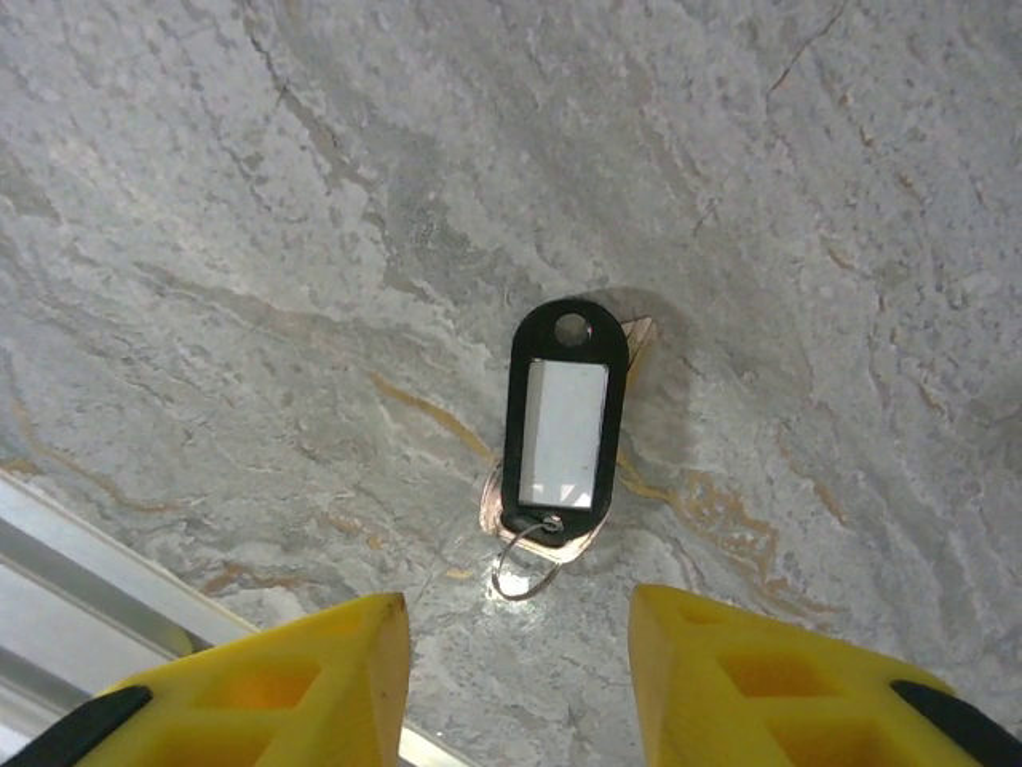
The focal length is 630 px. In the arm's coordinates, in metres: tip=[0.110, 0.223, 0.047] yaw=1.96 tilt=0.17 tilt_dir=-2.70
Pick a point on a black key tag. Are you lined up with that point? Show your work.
Black key tag: pixel (569, 350)
Where the gripper would land: (519, 515)
Gap right in the picture ≈ 0.010 m
Gap up in the picture ≈ 0.035 m
Picture right, in the arm's axes = (cos(yaw), sin(yaw)) = (cos(1.96), sin(1.96)) = (-0.379, 0.925)
Picture up, in the arm's axes = (-sin(yaw), cos(yaw)) = (-0.925, -0.379)
Move = gap right × picture right + gap up × picture up = 0.010 × (-0.379, 0.925) + 0.035 × (-0.925, -0.379) = (-0.036, -0.004) m
New position = tip + move = (0.110, 0.223) + (-0.036, -0.004) = (0.074, 0.219) m
Distance to move = √((-0.036)² + (-0.004)²) = 0.036 m
Lined up (within 0.02 m)? 0.036 ≥ 0.02, so no
